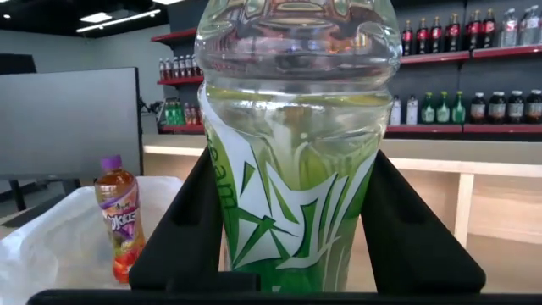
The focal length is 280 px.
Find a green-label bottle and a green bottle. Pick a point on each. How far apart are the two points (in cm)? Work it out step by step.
Green-label bottle: pixel (428, 110), depth: about 164.0 cm
Green bottle: pixel (458, 110), depth: about 157.4 cm
Offset across the image: about 13.9 cm
Depth offset = 164.0 - 157.4 = 6.6 cm
Distance = sqrt(offset across the image^2 + depth offset^2) = sqrt(13.9^2 + 6.6^2) = 15.4 cm
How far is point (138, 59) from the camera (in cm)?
369.8
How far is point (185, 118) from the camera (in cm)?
231.5
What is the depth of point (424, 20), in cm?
164.8
